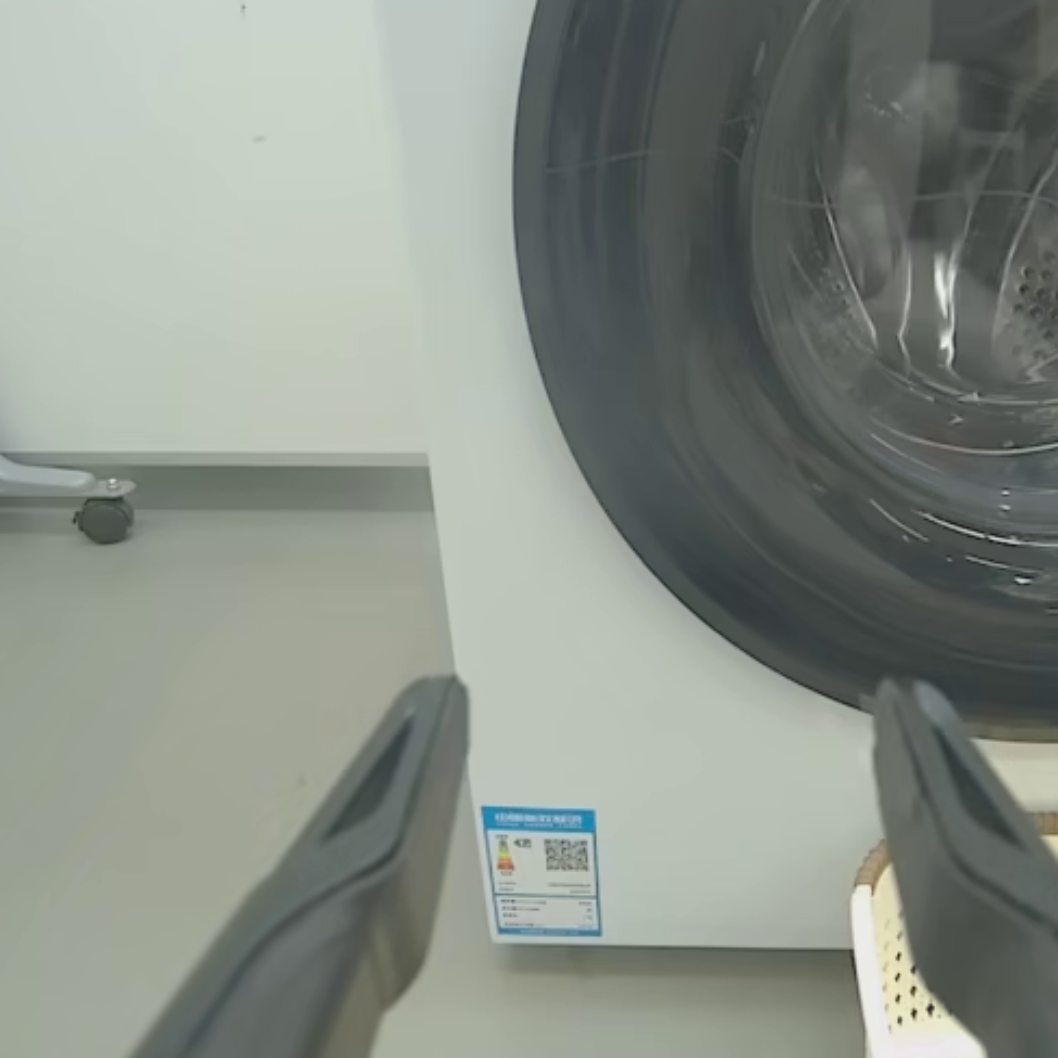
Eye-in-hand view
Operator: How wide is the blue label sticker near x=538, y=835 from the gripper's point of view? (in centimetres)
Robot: 6.5 centimetres
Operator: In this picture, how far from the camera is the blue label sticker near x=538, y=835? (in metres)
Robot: 0.605 metres
